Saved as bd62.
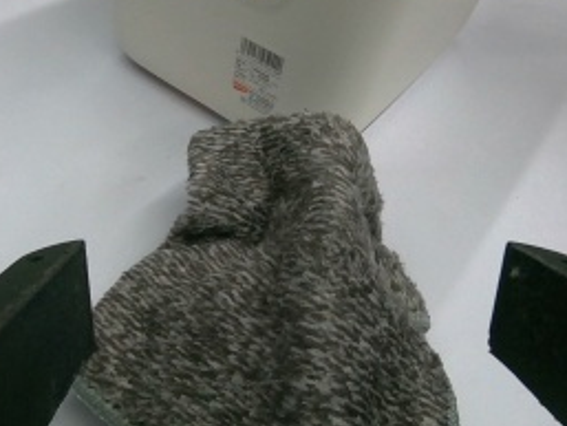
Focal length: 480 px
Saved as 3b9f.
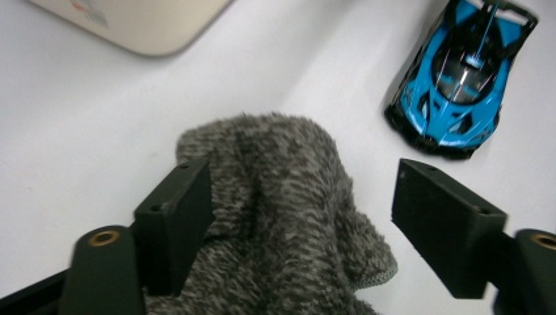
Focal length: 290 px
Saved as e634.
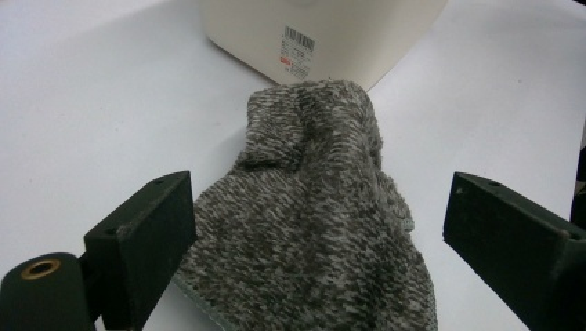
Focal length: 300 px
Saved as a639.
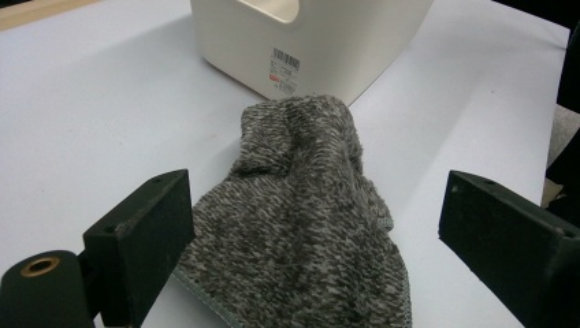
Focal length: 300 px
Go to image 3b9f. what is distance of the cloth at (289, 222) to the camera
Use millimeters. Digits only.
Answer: 92
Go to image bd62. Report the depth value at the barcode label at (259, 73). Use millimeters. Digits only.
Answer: 238
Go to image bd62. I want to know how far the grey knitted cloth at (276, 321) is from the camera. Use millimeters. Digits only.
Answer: 137
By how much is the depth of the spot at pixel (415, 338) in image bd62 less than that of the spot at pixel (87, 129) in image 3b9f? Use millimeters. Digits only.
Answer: 40
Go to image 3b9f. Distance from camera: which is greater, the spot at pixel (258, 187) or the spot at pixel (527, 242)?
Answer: spot at pixel (258, 187)
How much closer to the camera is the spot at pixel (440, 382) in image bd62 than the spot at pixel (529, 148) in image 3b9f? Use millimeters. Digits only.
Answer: 70
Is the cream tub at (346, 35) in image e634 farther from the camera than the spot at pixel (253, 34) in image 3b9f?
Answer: no
